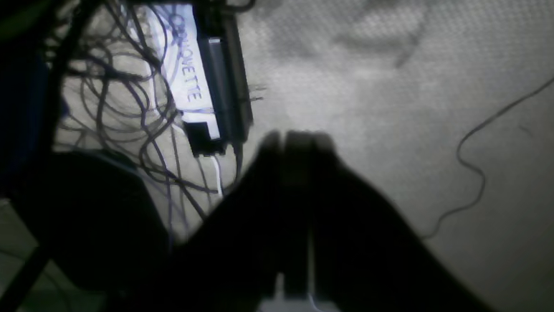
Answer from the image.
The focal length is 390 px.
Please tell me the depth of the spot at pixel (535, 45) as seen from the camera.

Maybe 26.1 inches.

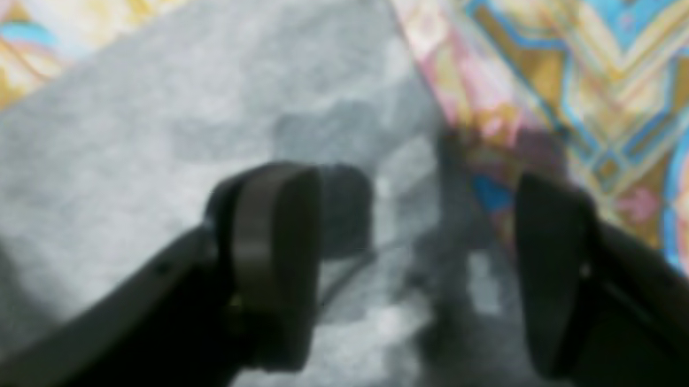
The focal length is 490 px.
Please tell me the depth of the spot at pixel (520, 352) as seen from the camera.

Maybe 6.0 inches.

